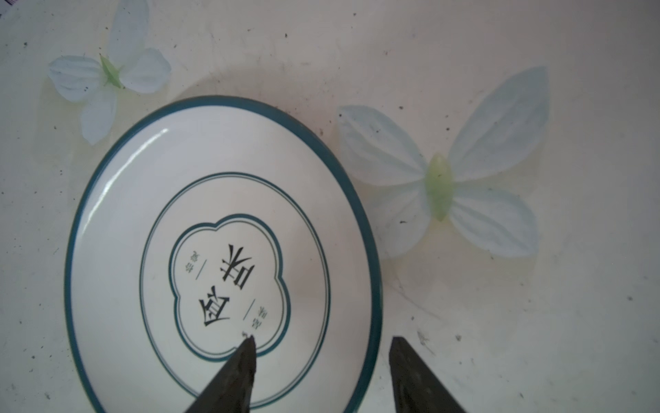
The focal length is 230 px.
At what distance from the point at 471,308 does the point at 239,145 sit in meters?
0.15

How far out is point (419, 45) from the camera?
0.409 feet

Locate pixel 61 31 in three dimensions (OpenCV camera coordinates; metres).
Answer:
(-0.207, -0.140, 0.184)

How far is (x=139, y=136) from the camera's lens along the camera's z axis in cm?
13.1

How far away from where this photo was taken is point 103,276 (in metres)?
0.14

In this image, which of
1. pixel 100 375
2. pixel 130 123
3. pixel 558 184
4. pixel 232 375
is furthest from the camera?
pixel 130 123

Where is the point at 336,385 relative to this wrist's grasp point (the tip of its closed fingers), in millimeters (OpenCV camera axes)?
(8, 28, 22)

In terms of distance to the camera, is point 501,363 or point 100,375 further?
point 100,375

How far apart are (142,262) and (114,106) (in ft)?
0.37

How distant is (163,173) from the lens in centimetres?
13.9

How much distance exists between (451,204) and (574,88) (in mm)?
73

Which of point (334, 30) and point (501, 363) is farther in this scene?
point (334, 30)

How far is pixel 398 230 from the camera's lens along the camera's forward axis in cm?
12.4

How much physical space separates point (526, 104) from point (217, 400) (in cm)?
17.0

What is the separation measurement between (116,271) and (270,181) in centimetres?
11.5

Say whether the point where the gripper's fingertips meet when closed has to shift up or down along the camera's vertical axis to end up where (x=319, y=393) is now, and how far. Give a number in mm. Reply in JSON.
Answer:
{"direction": "down", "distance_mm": 34}

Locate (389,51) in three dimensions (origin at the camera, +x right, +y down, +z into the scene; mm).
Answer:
(37, -86, 128)

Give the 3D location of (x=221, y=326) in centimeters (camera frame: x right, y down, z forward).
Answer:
(-6.1, 6.0, 13.9)

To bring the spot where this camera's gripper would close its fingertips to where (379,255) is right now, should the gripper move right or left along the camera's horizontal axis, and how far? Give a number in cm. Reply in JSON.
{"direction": "right", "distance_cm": 3.2}

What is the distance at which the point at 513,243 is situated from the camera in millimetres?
113

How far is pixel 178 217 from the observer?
5.63 inches

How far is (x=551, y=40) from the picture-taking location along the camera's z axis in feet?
0.37

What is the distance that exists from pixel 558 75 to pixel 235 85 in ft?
0.57

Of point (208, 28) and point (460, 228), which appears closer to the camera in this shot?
point (460, 228)

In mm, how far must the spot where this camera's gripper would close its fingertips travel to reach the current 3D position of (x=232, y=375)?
36

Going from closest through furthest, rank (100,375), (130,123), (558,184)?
1. (558,184)
2. (100,375)
3. (130,123)

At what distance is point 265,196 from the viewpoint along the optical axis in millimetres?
131
